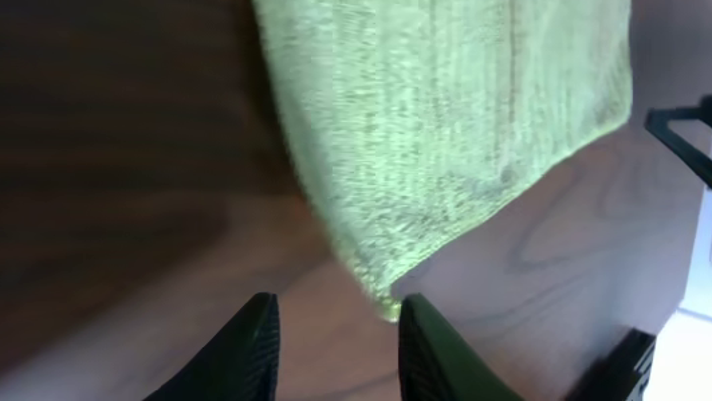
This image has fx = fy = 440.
Need the left-right offset of the green cloth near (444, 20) wrt the fingertips. Right 41 millimetres.
How far does the hand need to go straight ahead to be even with the green cloth? 97 millimetres.
From what the wrist cam shows, up or down to be dead-on the green cloth? Up.
